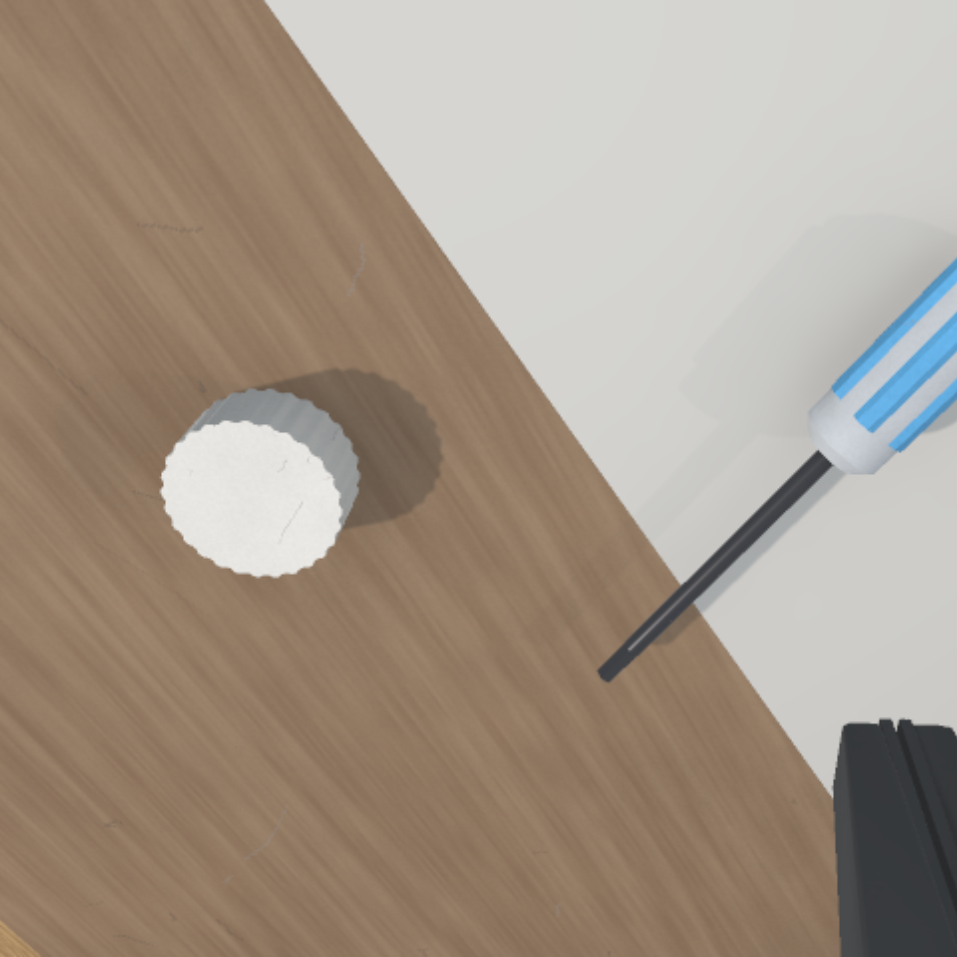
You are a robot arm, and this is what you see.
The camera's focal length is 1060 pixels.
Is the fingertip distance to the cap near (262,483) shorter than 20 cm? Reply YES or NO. YES
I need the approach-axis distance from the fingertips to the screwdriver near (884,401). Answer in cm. 8.4 cm or so.
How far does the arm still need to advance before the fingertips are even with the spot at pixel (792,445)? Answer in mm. 102 mm from the fingertips.
